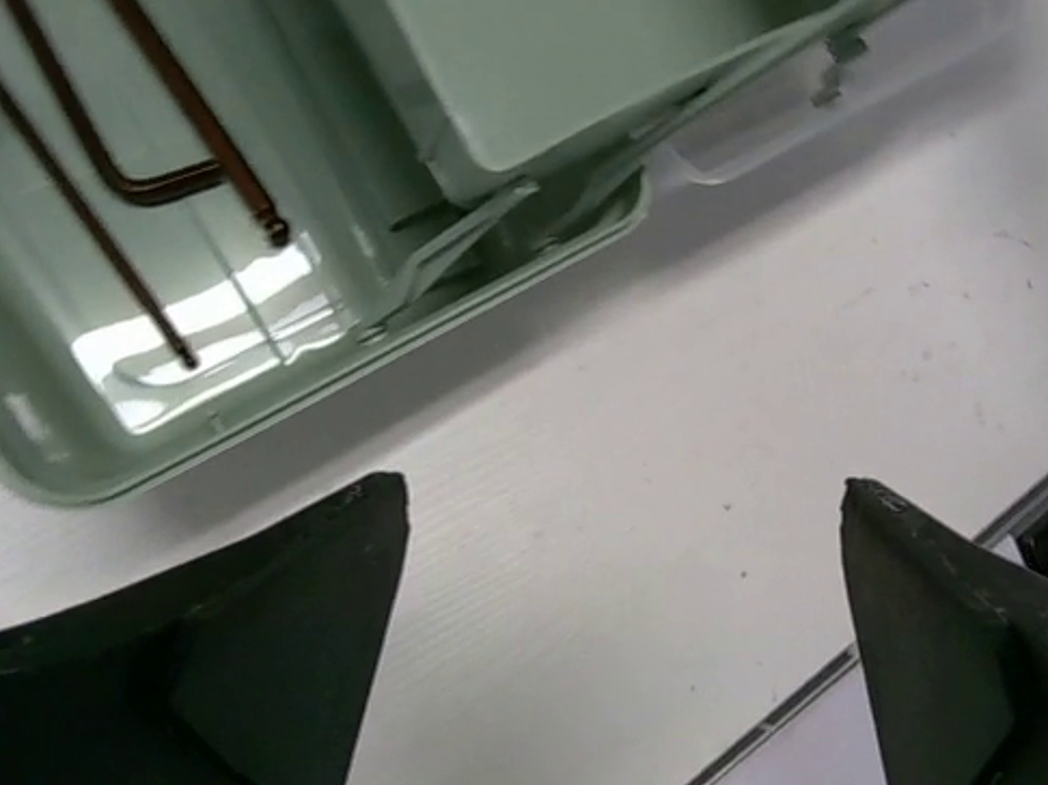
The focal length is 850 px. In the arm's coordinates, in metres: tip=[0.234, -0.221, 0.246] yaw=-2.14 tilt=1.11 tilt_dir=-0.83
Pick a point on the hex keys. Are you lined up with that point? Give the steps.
Hex keys: pixel (167, 177)
Where the gripper would land if lowered vertically: (393, 519)
Gap right in the picture ≈ -0.095 m
Gap up in the picture ≈ 0.132 m
Picture right, in the arm's axes = (cos(yaw), sin(yaw)) = (cos(-2.14), sin(-2.14)) = (-0.539, -0.842)
Picture up, in the arm's axes = (-sin(yaw), cos(yaw)) = (0.842, -0.539)
Move = gap right · picture right + gap up · picture up = -0.095 · (-0.539, -0.842) + 0.132 · (0.842, -0.539) = (0.162, 0.009) m
New position = tip + move = (0.234, -0.221) + (0.162, 0.009) = (0.396, -0.212) m
Length of the move = √(0.162² + 0.009²) = 0.162 m
Lined up (within 0.02 m)? 0.162 ≥ 0.02, so no
